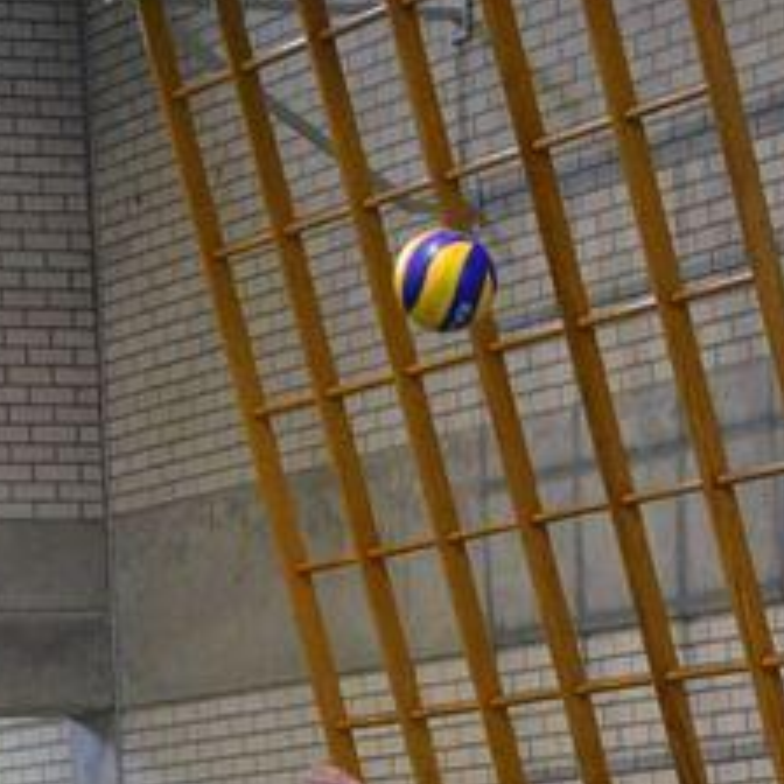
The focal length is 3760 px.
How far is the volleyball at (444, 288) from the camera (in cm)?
1077.3
